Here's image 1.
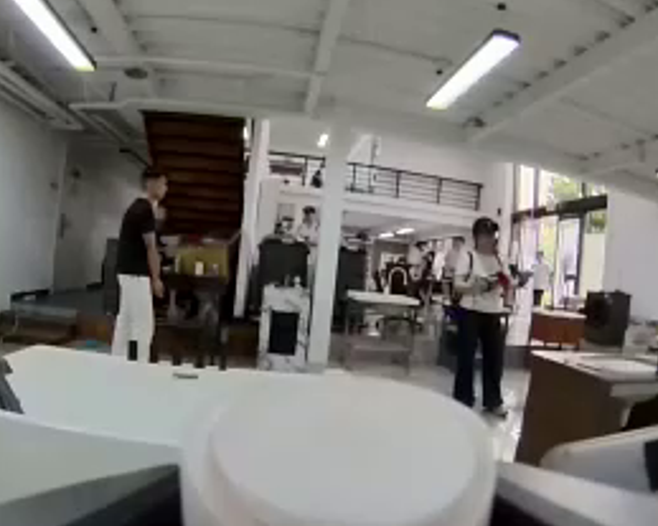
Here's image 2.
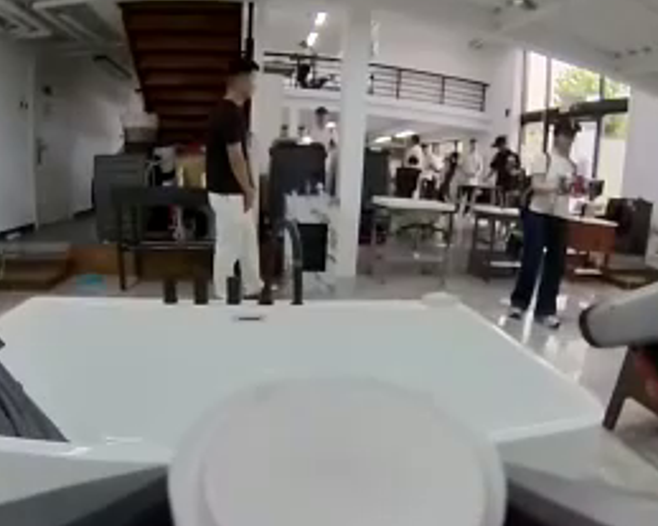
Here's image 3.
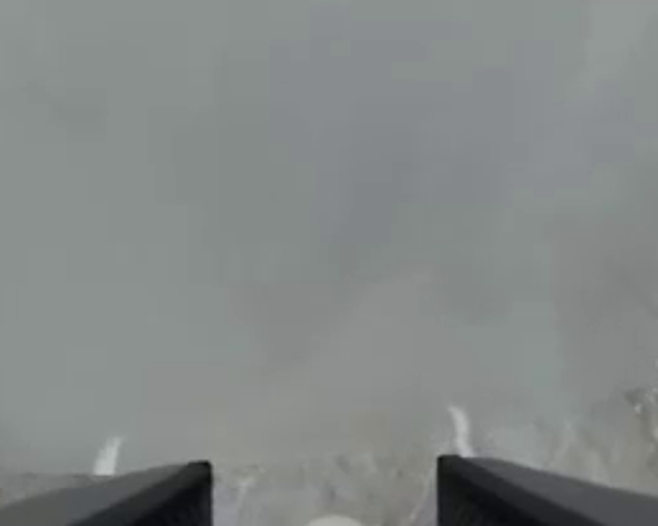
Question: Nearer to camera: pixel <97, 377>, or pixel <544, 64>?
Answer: Pixel <544, 64> is closer to the camera.

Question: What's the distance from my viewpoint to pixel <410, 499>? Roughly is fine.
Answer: I'd say 0.4 metres.

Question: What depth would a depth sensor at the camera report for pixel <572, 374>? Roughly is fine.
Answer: Maybe 0.4 metres.

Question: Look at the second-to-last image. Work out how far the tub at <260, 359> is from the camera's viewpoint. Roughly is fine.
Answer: Somewhere near 1.1 metres.

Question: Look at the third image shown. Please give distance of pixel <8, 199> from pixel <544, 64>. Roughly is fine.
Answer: Around 0.3 metres.

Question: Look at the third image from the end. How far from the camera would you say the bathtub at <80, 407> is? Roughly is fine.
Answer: The bathtub at <80, 407> sits about 1.4 metres away.

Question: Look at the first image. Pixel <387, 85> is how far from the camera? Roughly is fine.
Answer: It's roughly 3.7 metres from the lens.

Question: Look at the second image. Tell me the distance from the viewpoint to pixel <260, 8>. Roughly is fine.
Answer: I'd say 3.6 metres.

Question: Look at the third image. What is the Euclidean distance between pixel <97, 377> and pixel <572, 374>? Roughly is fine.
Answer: ~0.5 metres

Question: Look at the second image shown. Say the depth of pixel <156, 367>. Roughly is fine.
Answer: I'd estimate 1.1 metres.

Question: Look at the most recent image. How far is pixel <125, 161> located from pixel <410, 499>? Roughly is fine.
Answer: Close to 0.5 metres.

